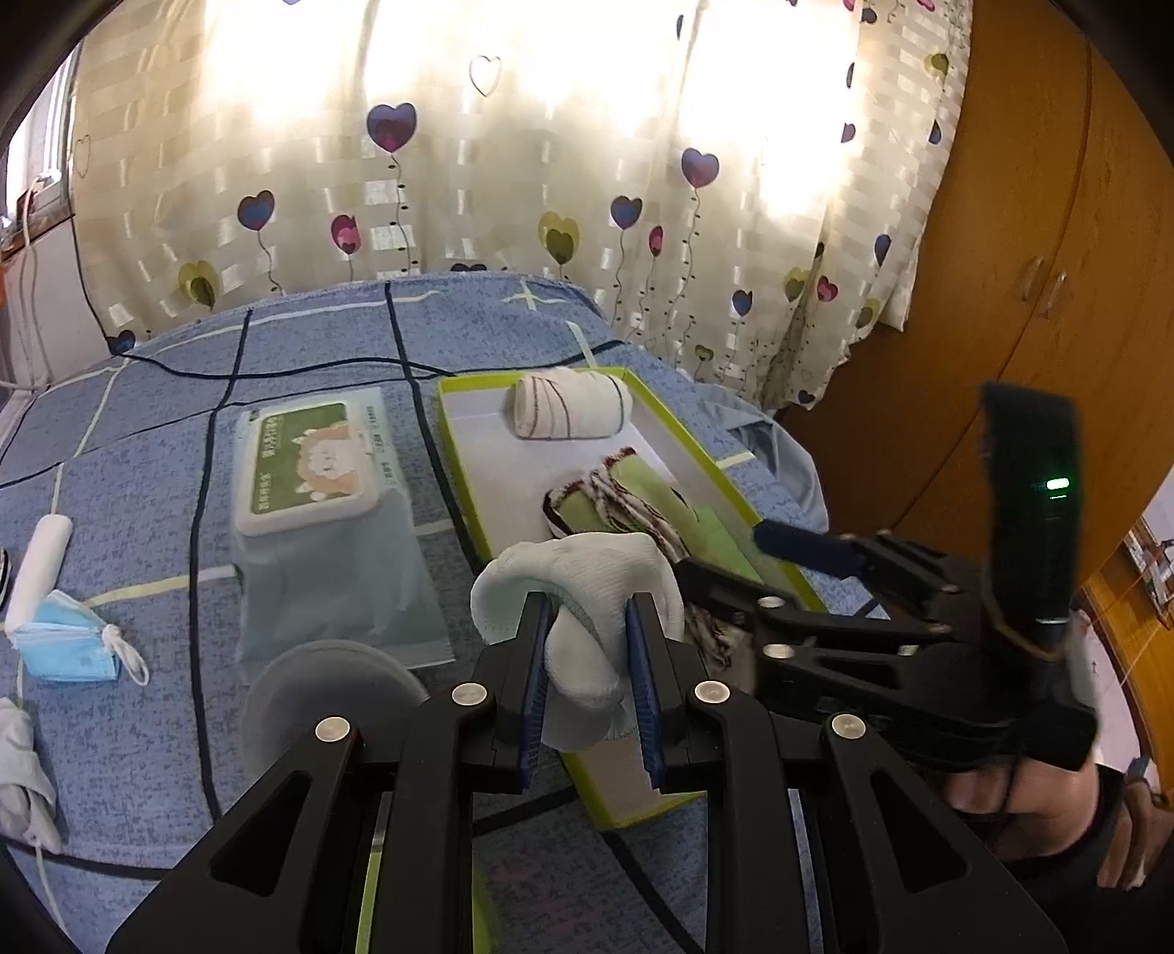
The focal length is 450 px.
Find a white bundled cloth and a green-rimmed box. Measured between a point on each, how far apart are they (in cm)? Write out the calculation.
White bundled cloth: pixel (560, 402), depth ≈ 28.7 cm
Green-rimmed box: pixel (503, 475), depth ≈ 28.4 cm
Offset in the image plane ≈ 5.9 cm
Depth offset = 28.7 - 28.4 = 0.3 cm
Distance = √(offset in the image plane² + depth offset²) = √(5.9² + 0.3²) = 5.9 cm
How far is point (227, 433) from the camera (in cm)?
25.1
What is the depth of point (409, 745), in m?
0.06
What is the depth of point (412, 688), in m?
0.13
